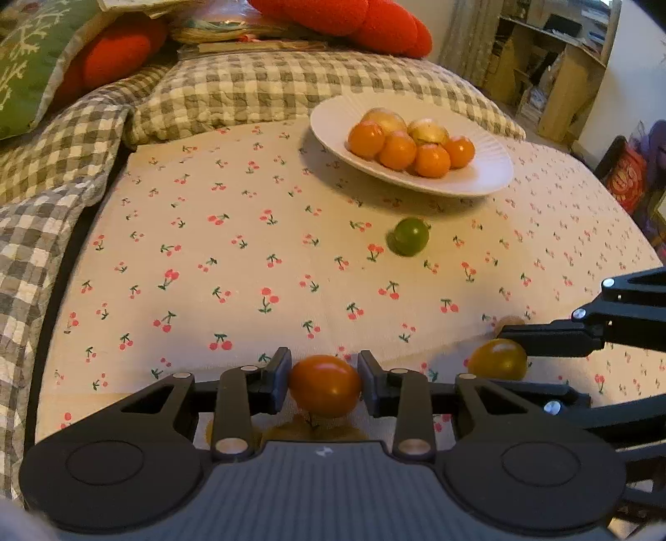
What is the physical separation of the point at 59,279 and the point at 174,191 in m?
0.136

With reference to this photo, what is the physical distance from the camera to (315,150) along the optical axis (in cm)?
31.2

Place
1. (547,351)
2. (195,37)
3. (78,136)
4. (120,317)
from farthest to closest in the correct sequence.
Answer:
(195,37) > (78,136) > (120,317) > (547,351)

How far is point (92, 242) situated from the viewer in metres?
0.219

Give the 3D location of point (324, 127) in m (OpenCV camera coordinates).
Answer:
(0.001, -0.151, 0.270)

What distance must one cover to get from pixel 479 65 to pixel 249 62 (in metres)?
2.282

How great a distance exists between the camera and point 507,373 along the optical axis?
0.123m

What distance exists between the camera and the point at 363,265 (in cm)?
22.3

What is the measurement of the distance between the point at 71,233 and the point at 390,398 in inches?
11.11

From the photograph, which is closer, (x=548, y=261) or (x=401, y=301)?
(x=401, y=301)

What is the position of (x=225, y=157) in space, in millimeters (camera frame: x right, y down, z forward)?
(-101, -133, 293)

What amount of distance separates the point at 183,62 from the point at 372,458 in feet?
1.776

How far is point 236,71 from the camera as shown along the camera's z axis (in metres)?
0.313

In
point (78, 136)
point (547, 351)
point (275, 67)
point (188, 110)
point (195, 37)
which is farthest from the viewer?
point (195, 37)

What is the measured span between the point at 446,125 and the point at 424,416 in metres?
0.359

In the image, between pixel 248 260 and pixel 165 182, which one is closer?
pixel 248 260

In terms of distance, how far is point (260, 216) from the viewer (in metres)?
0.246

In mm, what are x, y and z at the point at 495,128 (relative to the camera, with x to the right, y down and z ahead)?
(285, -258, 404)

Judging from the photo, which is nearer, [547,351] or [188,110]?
[547,351]

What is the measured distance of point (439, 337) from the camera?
0.625ft

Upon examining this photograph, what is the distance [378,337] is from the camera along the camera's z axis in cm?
18.8

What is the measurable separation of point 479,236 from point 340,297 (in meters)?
0.145

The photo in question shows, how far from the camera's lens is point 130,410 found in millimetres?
71
